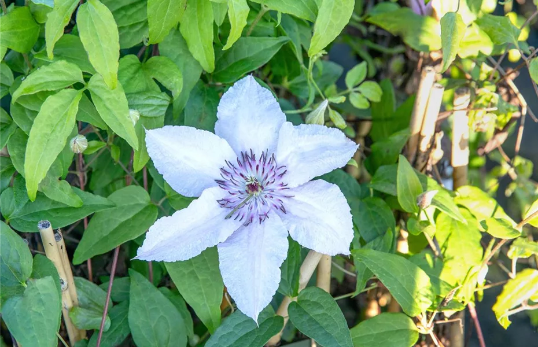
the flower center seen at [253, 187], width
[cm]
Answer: roughly 4.6 cm
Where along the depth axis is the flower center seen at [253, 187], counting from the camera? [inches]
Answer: It's 21.2 in away.
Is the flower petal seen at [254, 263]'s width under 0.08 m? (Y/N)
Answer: Y.
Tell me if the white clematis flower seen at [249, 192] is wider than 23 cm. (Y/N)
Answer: N.
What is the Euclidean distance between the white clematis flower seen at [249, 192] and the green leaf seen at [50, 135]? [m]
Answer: About 0.125 m.
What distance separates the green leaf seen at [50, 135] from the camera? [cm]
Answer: Roughly 49.6 cm.
